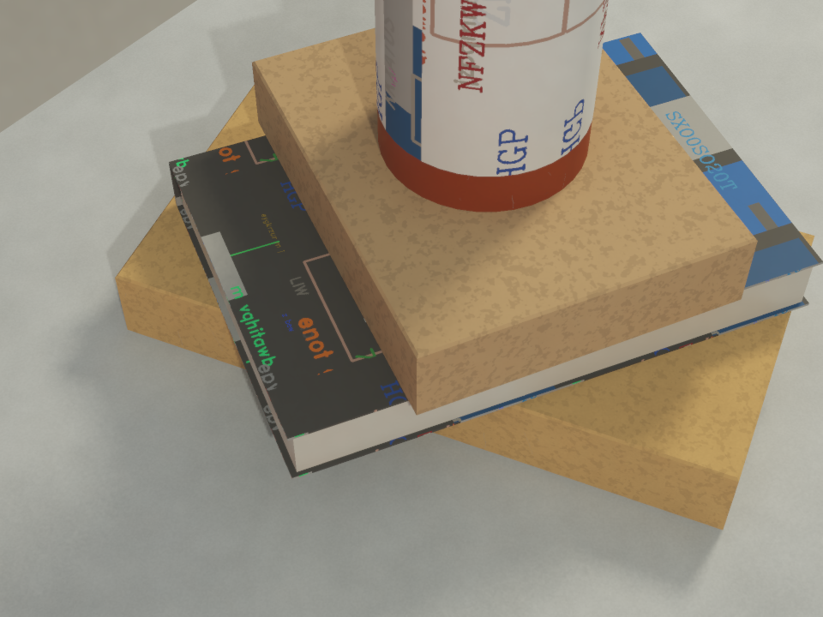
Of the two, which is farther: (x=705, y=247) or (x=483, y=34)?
(x=705, y=247)

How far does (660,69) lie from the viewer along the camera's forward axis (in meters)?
0.508

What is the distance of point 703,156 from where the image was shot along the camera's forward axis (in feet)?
1.574

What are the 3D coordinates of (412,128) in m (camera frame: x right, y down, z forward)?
(0.000, -0.052, 0.409)

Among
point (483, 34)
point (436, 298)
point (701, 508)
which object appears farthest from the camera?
point (701, 508)

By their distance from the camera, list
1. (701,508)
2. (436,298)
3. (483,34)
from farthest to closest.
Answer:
(701,508) → (436,298) → (483,34)

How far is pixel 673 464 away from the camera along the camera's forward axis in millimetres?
429

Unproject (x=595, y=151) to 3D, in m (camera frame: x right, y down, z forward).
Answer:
(0.057, -0.049, 0.441)

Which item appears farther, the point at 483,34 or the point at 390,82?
the point at 390,82

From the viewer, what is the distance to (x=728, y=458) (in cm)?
42.7

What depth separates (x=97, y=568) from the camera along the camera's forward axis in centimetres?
43.6

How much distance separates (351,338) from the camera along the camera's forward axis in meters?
0.429

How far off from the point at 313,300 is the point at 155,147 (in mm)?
149

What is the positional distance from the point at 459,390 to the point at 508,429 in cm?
4.6

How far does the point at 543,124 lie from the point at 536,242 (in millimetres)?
36

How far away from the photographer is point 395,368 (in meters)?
0.415

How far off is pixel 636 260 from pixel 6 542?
0.213m

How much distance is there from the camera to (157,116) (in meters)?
0.567

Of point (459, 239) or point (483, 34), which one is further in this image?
point (459, 239)

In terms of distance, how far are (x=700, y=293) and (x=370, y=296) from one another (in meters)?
0.099

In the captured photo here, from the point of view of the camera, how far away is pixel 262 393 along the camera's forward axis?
441 mm

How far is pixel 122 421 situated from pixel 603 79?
0.195 meters

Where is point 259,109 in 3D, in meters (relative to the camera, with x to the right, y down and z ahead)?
(-0.052, -0.068, 0.481)
